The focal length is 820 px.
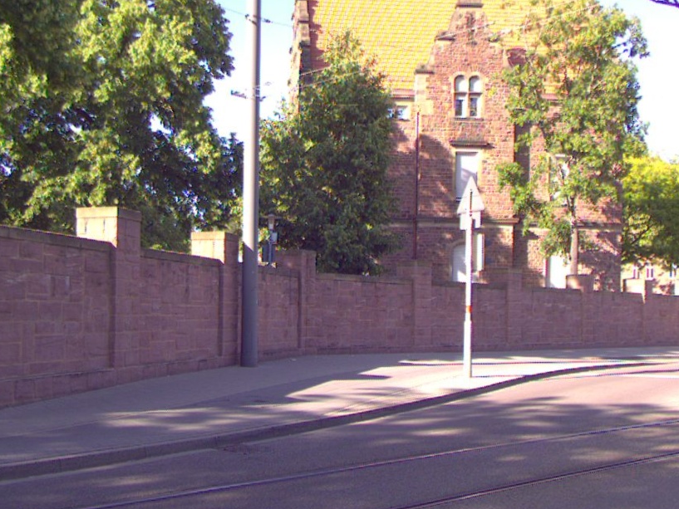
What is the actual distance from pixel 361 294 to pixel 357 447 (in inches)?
569

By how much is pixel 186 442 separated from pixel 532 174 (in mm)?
39727

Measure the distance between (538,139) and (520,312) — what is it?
19.2 meters

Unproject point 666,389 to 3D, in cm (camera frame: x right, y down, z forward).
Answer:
(590, 237, 1544)

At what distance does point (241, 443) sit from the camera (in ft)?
29.1

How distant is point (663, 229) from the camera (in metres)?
62.2

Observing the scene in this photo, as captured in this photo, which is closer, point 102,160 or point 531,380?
point 531,380

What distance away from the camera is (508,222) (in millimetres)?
45312

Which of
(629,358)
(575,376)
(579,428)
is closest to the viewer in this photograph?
(579,428)

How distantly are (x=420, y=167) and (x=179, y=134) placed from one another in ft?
53.6

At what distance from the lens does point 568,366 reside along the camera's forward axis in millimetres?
20845

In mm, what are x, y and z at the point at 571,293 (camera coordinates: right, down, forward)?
(8498, 1422, 31366)

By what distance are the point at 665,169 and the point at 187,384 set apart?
5879 centimetres

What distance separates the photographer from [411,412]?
37.7ft

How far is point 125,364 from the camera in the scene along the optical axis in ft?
42.4

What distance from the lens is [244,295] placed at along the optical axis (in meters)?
16.9

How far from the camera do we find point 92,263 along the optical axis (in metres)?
12.3

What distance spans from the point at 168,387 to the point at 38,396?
216 centimetres

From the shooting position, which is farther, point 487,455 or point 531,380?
point 531,380

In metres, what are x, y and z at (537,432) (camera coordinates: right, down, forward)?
(2.40, 2.10, 10.22)

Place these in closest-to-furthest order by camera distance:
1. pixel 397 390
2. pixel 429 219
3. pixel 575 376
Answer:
pixel 397 390 → pixel 575 376 → pixel 429 219

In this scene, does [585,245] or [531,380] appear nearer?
[531,380]

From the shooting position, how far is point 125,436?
833 cm
